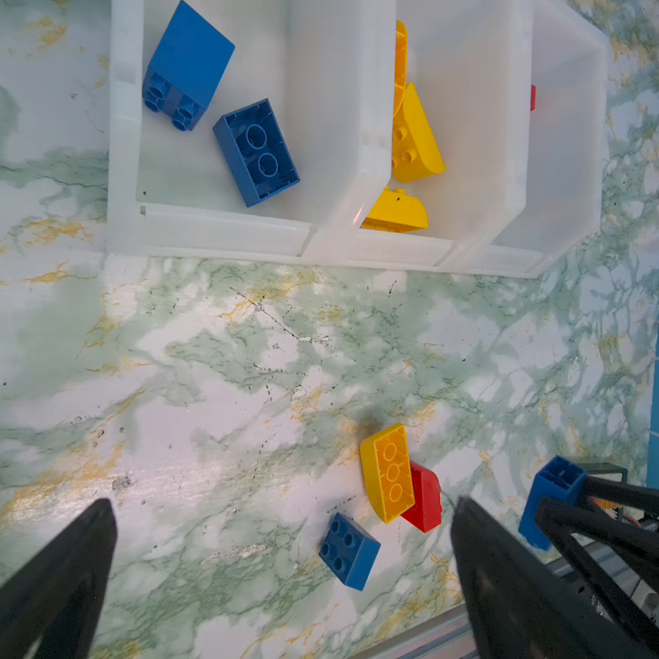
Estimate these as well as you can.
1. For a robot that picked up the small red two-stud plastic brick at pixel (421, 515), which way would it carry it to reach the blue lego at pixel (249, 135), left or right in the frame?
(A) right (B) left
B
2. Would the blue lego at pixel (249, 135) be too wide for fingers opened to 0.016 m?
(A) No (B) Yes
B
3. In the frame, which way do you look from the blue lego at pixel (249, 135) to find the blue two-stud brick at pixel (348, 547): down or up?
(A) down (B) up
A
